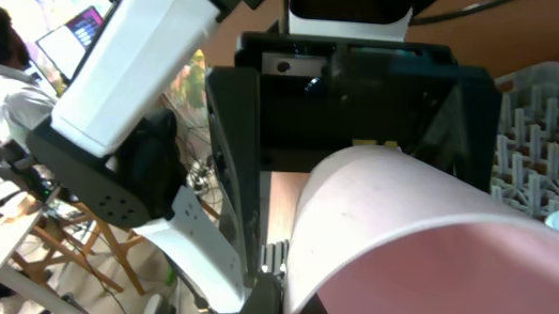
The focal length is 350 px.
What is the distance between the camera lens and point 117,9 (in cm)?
23.1

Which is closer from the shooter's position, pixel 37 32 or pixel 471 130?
pixel 471 130

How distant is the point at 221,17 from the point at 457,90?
14.5cm

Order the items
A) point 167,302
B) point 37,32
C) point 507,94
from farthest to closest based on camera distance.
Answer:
point 37,32, point 167,302, point 507,94

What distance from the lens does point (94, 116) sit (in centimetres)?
27.9

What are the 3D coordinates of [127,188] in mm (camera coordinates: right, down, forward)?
(-136, 28, 312)

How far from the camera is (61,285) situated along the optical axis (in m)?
2.36

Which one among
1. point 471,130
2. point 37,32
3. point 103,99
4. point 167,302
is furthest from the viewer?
point 37,32

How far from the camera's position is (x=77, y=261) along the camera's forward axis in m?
2.10

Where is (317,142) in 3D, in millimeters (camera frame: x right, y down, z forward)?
(19, -7, 174)

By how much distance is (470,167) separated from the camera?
13.0cm

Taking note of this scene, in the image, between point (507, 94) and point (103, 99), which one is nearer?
point (103, 99)

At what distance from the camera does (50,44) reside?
220.5cm

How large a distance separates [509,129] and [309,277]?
0.77 metres

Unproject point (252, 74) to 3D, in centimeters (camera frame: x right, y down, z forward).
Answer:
(-1.0, -3.2, 13.5)

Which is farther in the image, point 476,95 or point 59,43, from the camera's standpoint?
point 59,43

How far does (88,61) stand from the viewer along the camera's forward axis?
0.26 meters

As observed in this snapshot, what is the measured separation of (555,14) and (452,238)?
36.66 inches

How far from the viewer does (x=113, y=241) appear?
2.06 metres

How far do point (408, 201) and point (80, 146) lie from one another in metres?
0.30

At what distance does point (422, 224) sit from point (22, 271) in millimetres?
2580

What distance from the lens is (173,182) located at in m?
0.38

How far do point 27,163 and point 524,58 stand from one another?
1.64 meters
